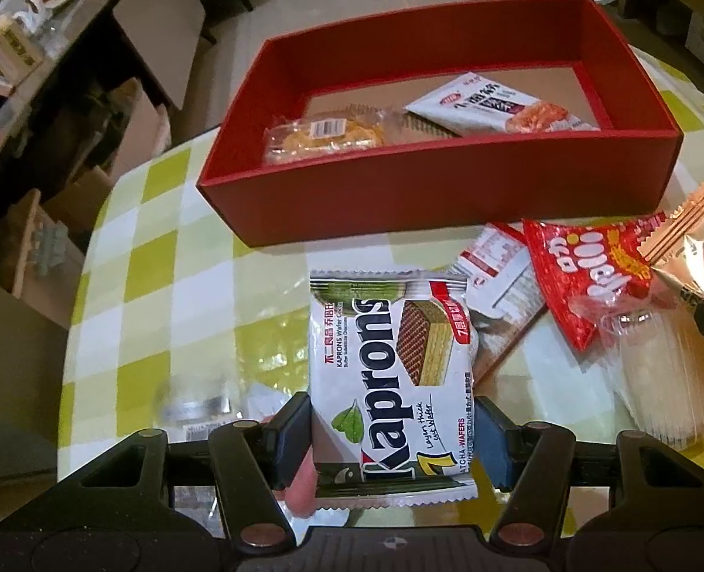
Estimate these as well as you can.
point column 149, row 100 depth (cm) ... 68
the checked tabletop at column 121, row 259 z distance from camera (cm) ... 35
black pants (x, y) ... Not visible.
